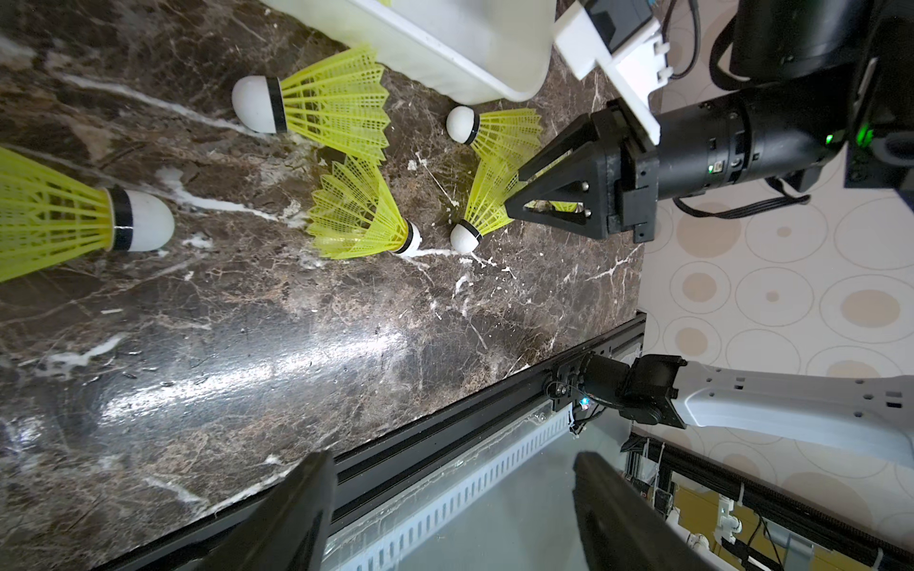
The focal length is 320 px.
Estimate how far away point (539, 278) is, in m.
0.420
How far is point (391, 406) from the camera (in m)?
0.286
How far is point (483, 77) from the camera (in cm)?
21.9
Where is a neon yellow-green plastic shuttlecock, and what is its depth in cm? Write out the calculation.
Position in the image: (500, 133)
Opposite edges: (450, 136), (539, 139)
Apparent size = √((539 - 450)² + (139 - 136)²) = 89 px
Actual size ≈ 7.9 cm
Depth = focal length × actual size / apparent size = 320 × 7.9 / 89 = 28.4 cm
